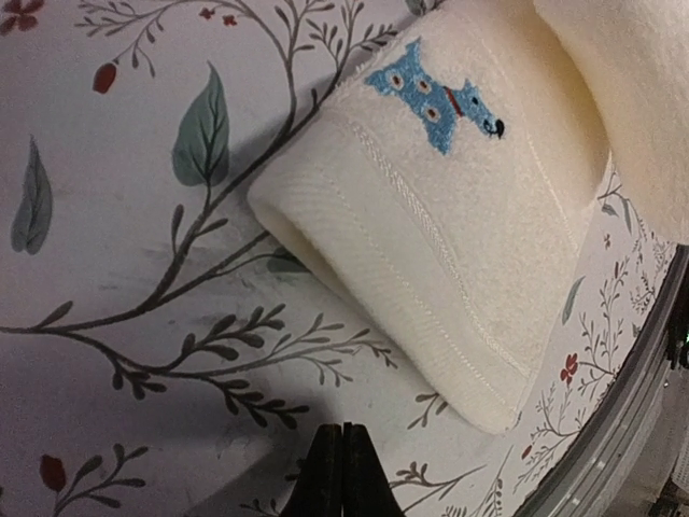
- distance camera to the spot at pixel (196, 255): 8.2 centimetres
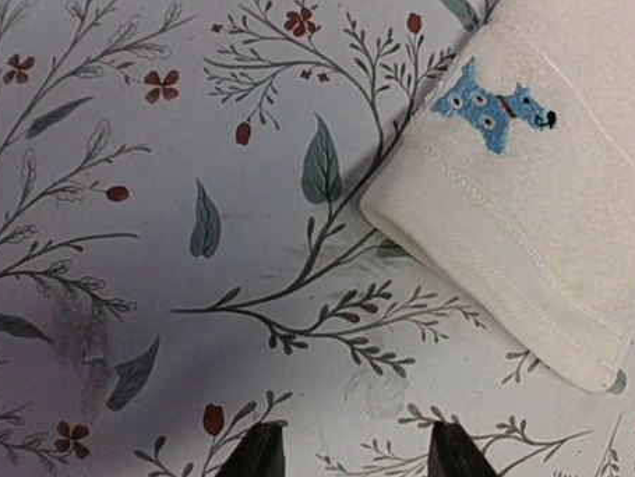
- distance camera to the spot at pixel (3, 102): 15.3 centimetres
